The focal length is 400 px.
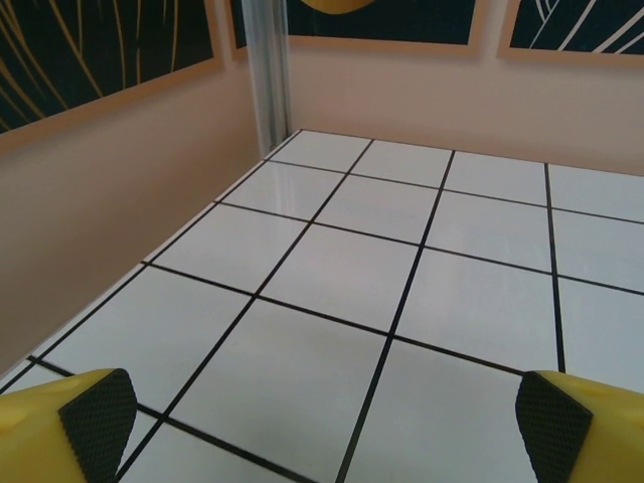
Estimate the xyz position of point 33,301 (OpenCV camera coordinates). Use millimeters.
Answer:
(-210, 42, 289)

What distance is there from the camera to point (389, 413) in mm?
217

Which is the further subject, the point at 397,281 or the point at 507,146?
the point at 507,146

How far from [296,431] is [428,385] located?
79 millimetres

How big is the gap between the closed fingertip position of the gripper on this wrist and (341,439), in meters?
0.132

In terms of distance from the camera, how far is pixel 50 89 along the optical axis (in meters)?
0.281

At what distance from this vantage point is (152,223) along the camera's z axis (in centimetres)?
38.6

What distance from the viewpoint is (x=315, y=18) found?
471 millimetres

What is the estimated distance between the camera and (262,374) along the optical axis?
0.239m

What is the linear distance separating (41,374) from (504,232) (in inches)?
14.07

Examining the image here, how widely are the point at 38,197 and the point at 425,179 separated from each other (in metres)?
0.346

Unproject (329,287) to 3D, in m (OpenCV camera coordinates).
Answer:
(0.007, 0.032, 0.298)

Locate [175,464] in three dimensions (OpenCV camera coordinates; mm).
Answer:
(-73, 111, 199)

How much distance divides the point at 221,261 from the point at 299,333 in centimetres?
10.3

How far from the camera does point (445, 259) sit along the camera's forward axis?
318mm

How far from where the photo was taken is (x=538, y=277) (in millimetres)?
298

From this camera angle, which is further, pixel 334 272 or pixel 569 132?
pixel 569 132

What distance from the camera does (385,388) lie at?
0.752ft

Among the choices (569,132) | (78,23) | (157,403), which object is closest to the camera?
(157,403)

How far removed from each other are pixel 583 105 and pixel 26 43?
494 mm

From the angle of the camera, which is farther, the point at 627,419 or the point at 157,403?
the point at 157,403

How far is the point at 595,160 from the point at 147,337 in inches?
18.89

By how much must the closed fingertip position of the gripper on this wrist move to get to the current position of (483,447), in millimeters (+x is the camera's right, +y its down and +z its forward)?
(82, 69, 107)

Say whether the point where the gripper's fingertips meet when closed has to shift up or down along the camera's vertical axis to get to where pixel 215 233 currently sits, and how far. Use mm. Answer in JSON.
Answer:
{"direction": "up", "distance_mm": 43}

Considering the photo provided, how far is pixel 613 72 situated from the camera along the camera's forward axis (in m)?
0.389

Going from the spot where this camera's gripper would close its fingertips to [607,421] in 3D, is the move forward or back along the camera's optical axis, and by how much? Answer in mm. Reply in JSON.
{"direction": "back", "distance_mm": 27}

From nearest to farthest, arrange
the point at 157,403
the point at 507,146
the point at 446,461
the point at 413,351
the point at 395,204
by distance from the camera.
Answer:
the point at 446,461 < the point at 157,403 < the point at 413,351 < the point at 395,204 < the point at 507,146
